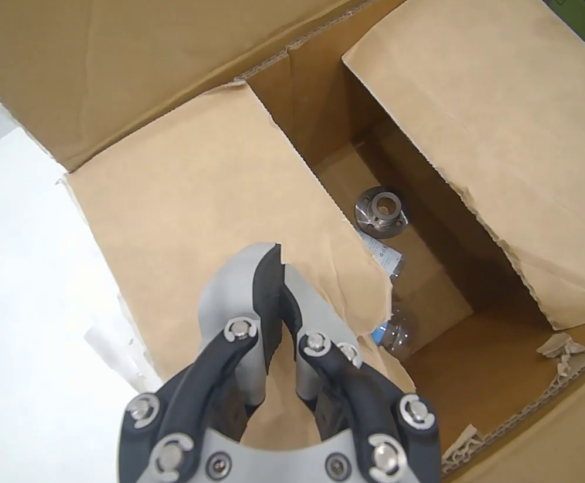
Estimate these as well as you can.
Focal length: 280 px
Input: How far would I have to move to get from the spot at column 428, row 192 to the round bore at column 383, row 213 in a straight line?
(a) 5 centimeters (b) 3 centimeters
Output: (a) 5 centimeters
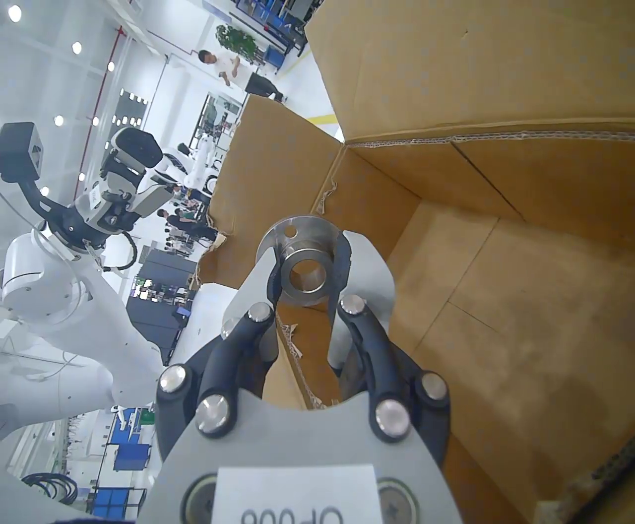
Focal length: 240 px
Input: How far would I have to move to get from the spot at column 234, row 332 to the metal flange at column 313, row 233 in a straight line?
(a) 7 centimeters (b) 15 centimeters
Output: (a) 7 centimeters
